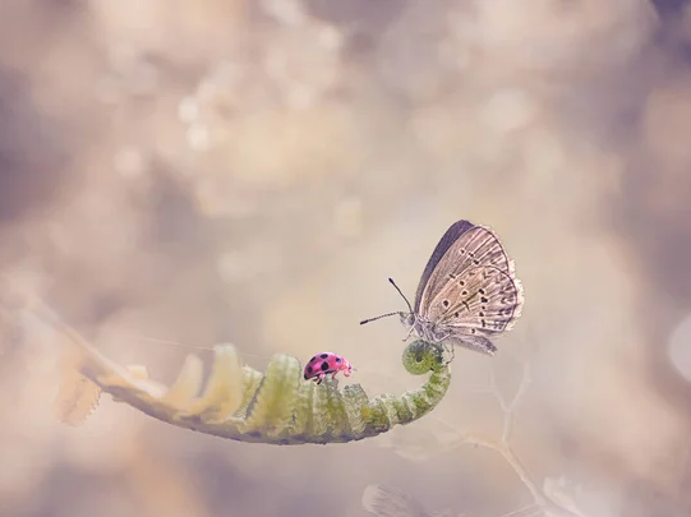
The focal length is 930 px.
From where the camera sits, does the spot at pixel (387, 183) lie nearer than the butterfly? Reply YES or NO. NO.
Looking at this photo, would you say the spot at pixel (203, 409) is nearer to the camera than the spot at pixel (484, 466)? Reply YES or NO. YES.
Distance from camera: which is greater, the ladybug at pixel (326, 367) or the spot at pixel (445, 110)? The spot at pixel (445, 110).
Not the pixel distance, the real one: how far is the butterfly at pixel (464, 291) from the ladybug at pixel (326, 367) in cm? Approximately 1.9 cm.
